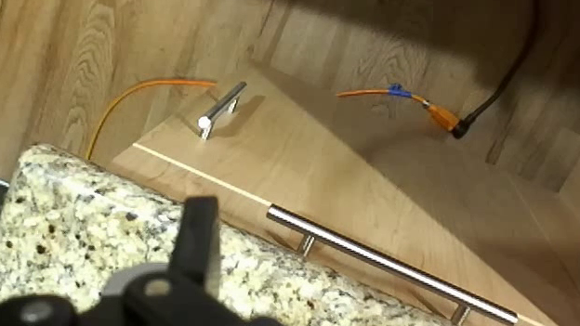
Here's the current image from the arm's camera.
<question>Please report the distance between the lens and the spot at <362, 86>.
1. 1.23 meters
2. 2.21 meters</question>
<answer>1</answer>
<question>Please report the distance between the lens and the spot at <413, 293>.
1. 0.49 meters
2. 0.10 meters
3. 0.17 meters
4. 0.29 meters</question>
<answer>1</answer>
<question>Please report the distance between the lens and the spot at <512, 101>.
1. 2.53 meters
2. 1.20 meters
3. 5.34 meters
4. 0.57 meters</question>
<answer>2</answer>
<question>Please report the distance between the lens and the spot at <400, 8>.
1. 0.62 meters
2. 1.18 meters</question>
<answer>2</answer>
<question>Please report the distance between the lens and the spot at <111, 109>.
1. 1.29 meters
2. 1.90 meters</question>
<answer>1</answer>
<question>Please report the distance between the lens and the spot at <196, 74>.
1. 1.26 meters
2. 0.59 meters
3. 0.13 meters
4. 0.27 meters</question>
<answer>1</answer>
